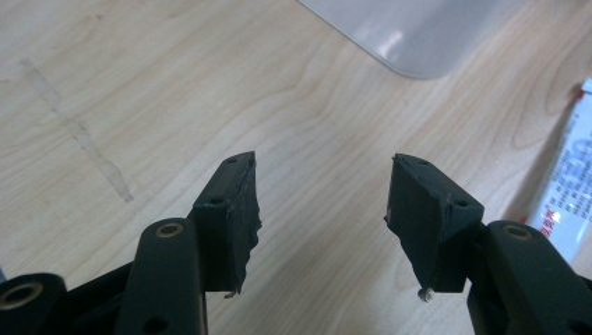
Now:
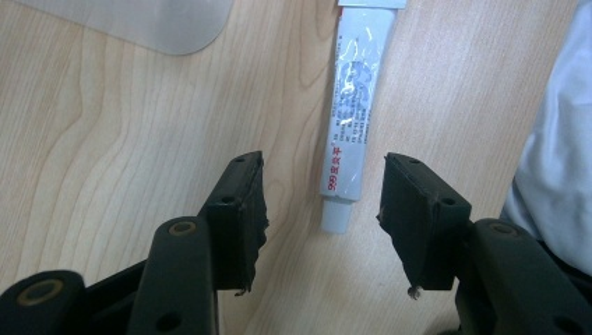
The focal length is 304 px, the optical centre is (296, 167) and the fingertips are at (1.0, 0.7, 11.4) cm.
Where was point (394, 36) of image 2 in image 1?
out of view
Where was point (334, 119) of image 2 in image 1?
[554, 183]
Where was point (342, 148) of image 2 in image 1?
[558, 213]
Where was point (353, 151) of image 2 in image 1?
[572, 223]
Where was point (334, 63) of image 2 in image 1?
[562, 136]
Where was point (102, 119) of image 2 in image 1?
[310, 97]
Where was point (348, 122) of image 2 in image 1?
[572, 192]
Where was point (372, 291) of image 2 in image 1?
out of view
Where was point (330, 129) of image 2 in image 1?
[546, 191]
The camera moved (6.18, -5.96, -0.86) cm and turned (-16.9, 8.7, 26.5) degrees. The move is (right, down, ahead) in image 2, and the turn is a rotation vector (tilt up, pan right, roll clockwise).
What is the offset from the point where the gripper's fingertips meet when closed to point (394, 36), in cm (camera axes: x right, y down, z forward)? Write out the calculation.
Same point in image 1: out of view, so can't triangulate
Depth by eye ~ 16.6 cm
Right of the camera = (x - centre x) * depth / focal length = (394 - 296) * 16.6 / 304 = 5.4 cm
Down from the camera = (y - centre y) * depth / focal length = (36 - 167) * 16.6 / 304 = -7.2 cm
From the fingertips = (right, down, depth) - fingertips = (5.4, -7.2, 16.6) - (1.0, 0.7, 11.4) = (4.4, -7.9, 5.2) cm
If I closed now, would that point be between the fingertips? no
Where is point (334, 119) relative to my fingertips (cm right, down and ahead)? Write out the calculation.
Same point in image 1: (554, 183)
Lens distortion: small
With the camera's turn undone = (554, 183) rotated by (16.9, -8.7, -26.5) degrees = (462, -7)
Disparity in x = 462 - 334 = 128 px
Pixels from centre = 462 - 296 = 166 px
Depth = (focal length * move right - pixels from centre * move ahead) / disparity = (304 * 6.18 - 166 * (-0.86)) / 128 = (1878.72 - (-142.76)) / 128 = 2021.48 / 128 = 15.8 cm
Right of the camera = (x - centre x) * depth / focal length = (334 - 296) * 15.8 / 304 = 2.0 cm
Down from the camera = (y - centre y) * depth / focal length = (119 - 167) * 15.8 / 304 = -2.5 cm
From the fingertips = (right, down, depth) - fingertips = (2.0, -2.5, 15.8) - (1.0, 0.7, 11.4) = (1.0, -3.2, 4.4) cm
If I closed now, would that point be between the fingertips? no
